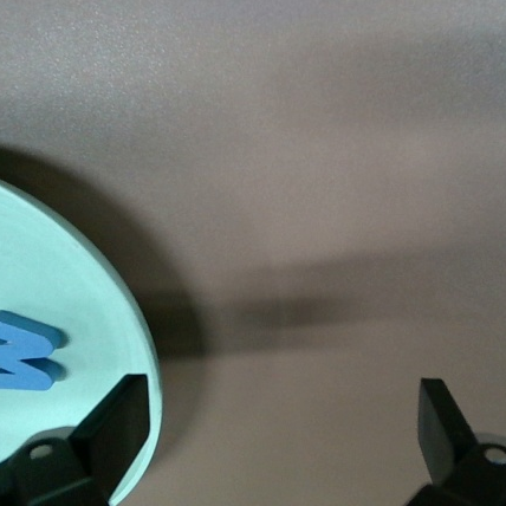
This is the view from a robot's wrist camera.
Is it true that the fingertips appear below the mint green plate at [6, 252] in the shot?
Yes
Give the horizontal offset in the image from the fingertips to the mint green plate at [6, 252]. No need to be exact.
Left by 12 cm
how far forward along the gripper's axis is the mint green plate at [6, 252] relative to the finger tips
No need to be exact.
4 cm
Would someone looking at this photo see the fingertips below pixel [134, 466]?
No
